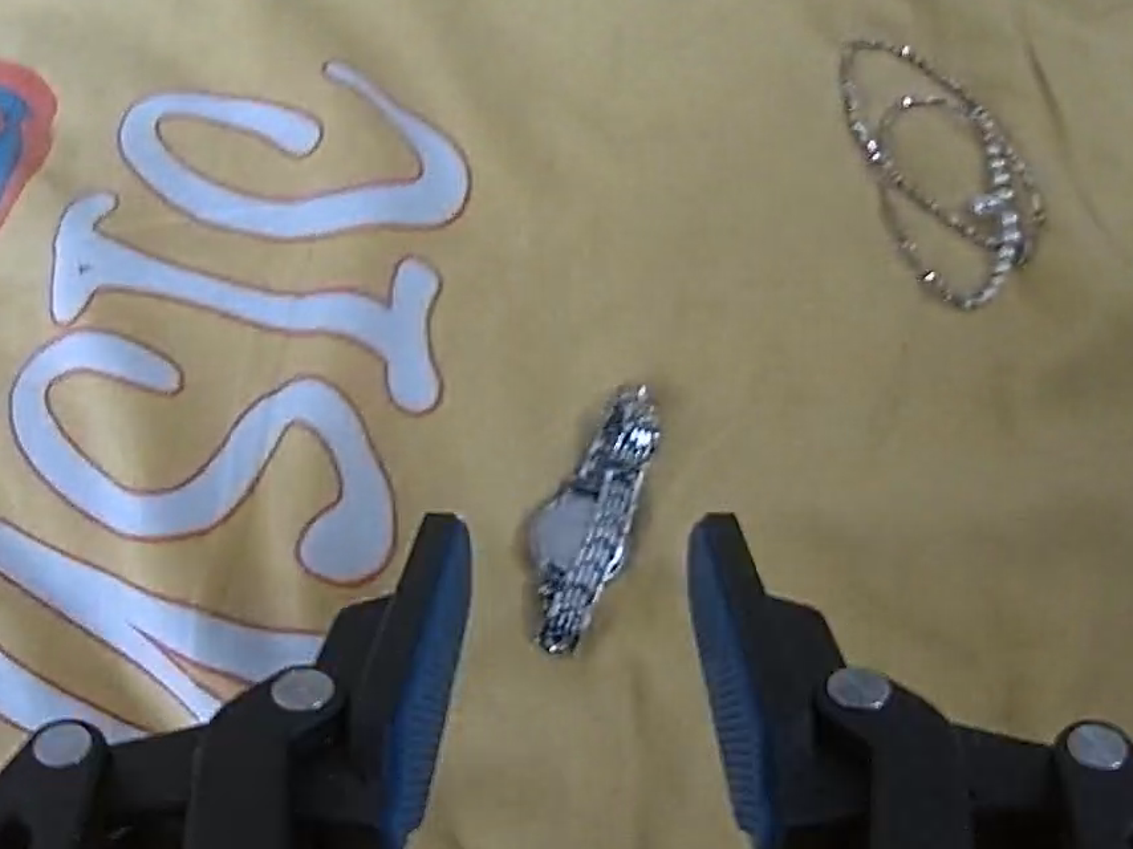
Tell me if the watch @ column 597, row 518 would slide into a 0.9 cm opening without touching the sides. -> no
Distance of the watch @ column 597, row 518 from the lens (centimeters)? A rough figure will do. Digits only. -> 18
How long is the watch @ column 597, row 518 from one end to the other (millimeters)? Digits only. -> 54
